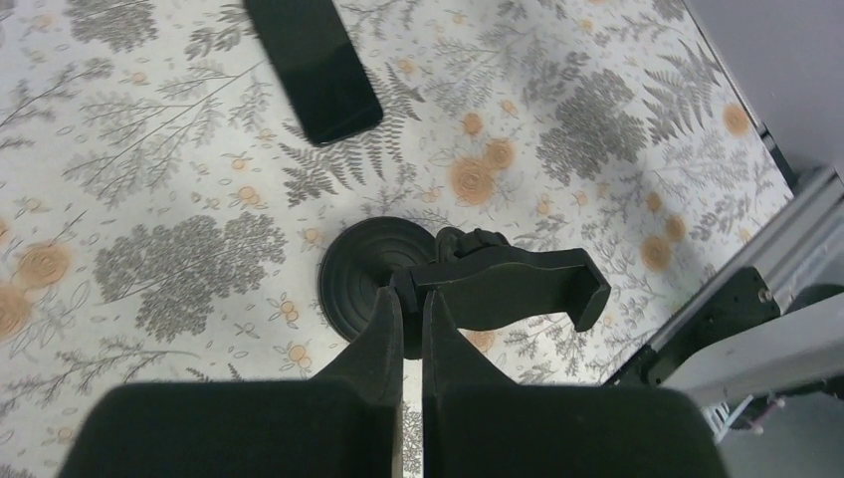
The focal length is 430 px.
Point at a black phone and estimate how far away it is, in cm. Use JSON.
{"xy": [300, 30], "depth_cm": 36.0}
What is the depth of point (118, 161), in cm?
31.4
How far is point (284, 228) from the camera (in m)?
0.344
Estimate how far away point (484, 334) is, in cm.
38.5
